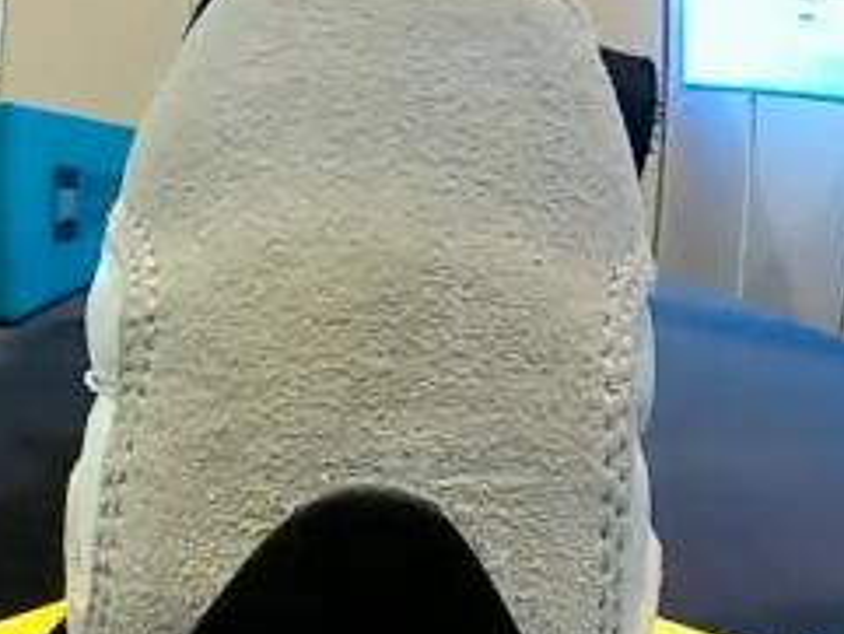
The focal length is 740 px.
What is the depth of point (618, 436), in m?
0.08
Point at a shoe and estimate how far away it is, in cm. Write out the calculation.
Position in the image: (376, 264)
Endpoints: (88, 329), (651, 362)
Size in pixels = √((651 − 88)² + (362 − 329)²) = 564 px
Actual size ≈ 6.5 cm
Depth = focal length × actual size / size in pixels = 740 × 6.5 / 564 = 8.5 cm
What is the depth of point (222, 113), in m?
0.08
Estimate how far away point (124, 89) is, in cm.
244.4
